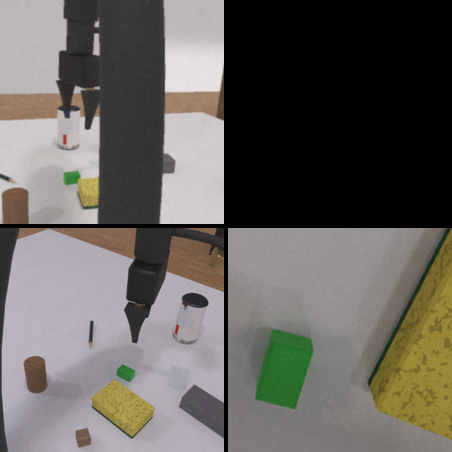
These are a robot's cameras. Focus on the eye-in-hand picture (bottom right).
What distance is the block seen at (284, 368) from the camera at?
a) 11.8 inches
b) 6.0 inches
a
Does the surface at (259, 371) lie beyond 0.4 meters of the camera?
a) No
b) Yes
a
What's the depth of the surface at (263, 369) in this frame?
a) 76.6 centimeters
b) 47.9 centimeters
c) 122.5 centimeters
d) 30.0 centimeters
d
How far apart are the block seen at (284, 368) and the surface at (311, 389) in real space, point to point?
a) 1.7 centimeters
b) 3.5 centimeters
b
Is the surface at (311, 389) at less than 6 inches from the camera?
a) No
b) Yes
a
